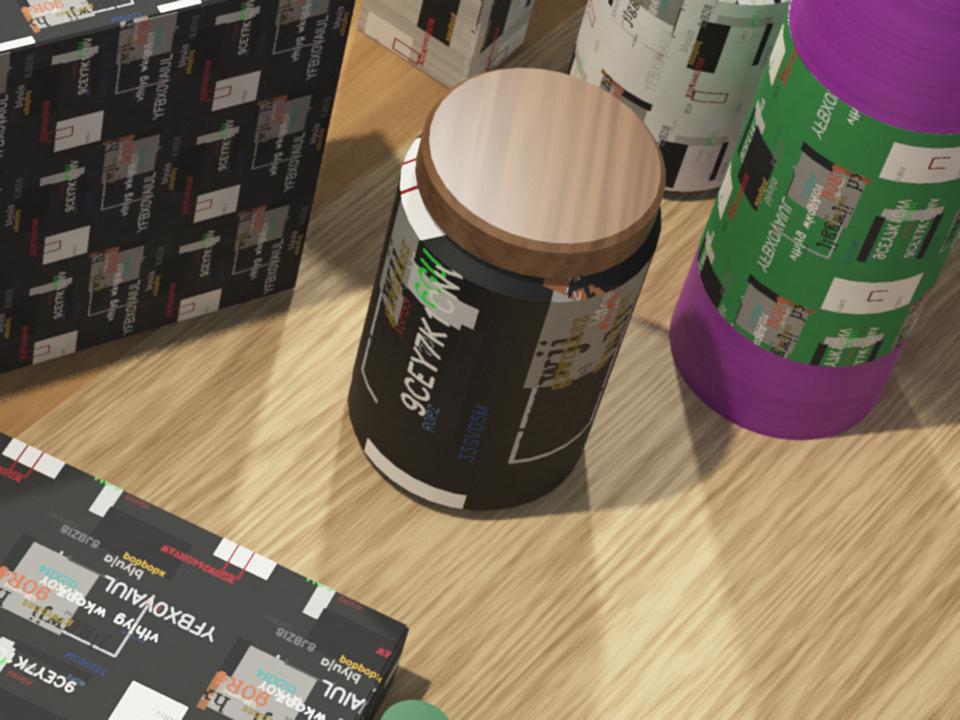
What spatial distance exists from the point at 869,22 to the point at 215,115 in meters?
0.20

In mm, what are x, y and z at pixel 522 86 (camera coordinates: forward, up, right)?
(816, 81, 13)

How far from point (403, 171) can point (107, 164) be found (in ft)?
0.29

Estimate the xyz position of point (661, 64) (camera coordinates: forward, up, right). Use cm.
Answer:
(93.1, 10.0, 6.1)

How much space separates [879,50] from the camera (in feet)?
2.59

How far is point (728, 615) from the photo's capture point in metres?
0.87

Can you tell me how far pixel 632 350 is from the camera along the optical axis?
3.060ft

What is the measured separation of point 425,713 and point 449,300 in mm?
120

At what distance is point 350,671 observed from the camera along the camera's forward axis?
31.26 inches

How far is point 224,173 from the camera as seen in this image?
85.3 cm

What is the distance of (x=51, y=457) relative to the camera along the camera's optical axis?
82.1 cm

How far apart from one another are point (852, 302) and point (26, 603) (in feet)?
0.89

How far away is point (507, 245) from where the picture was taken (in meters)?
0.78

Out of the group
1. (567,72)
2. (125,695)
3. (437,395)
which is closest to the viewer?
(125,695)

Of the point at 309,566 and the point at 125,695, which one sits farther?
the point at 309,566

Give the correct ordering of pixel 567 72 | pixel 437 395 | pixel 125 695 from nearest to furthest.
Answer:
pixel 125 695 < pixel 437 395 < pixel 567 72

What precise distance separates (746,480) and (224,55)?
229 mm

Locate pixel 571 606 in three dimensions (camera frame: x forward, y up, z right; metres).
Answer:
(0.862, -0.077, 0.029)

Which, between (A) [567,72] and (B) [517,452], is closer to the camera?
(B) [517,452]

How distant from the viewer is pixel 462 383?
0.82m

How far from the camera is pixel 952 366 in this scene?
95.5 cm

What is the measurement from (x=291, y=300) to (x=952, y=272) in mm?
240
